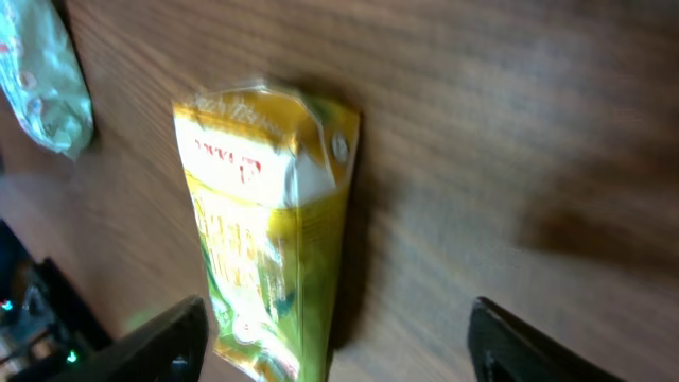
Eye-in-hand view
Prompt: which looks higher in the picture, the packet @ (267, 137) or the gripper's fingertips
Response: The packet @ (267, 137)

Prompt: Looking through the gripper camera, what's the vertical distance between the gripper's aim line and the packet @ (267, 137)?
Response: Up 4.3 cm

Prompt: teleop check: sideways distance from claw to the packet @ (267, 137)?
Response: Left 2.0 cm

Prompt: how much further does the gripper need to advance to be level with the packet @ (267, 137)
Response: 2.5 cm

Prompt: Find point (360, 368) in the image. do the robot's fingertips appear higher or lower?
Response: Higher

